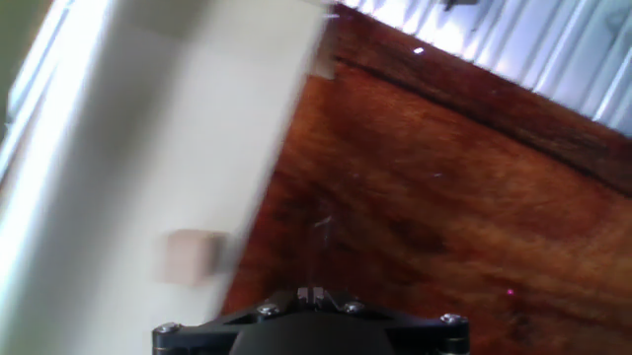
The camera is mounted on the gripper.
- I'd like the distance from the camera to point (314, 116). Report lengths in mm. Answer in JSON.
- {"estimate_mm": 536}
- How far is point (466, 35) from me, looking through this camera (mm)? Answer in JSON.
- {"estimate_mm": 526}
- Estimate the distance between the camera and point (531, 299). Report lengths in mm. Answer in JSON.
- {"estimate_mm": 522}
- So how far away from us is point (370, 234) in this picture (mm)? Answer in JSON.
- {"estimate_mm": 533}
- depth from camera for point (556, 132)
Report lengths in mm. Answer in JSON.
- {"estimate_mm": 519}
- Give the depth of point (261, 258) relative to the camera. Report lengths in mm. Answer in JSON.
- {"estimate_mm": 542}
- What's the as-the-crow-flies distance from point (556, 132) to point (370, 234) (mm)? Answer in JSON.
- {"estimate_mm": 245}
